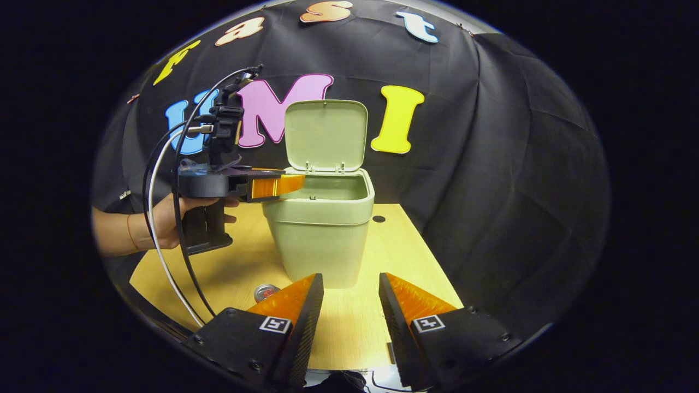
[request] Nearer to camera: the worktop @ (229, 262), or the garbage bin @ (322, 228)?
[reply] garbage bin
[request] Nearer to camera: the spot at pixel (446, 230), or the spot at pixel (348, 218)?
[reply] spot at pixel (348, 218)
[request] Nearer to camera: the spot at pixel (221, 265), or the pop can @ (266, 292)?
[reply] pop can @ (266, 292)
